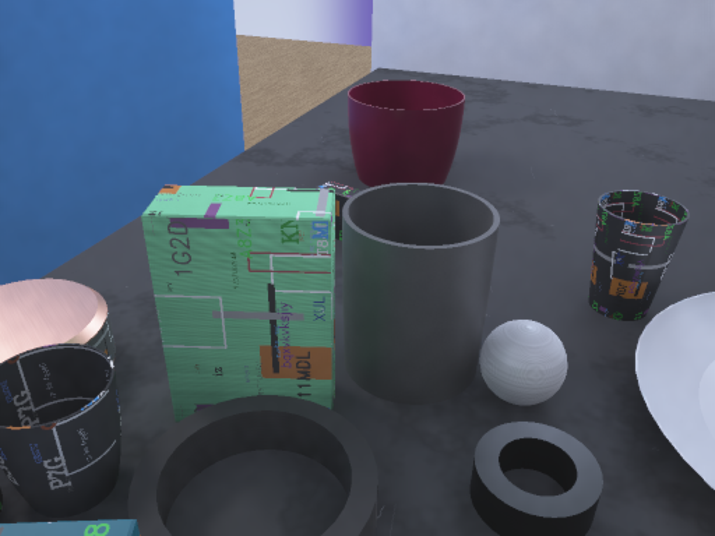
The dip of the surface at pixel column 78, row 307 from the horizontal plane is 0°.
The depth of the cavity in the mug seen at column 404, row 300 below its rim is 9 centimeters.
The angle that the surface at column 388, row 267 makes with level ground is 90°.
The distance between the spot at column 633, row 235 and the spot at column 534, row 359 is 11 centimeters.
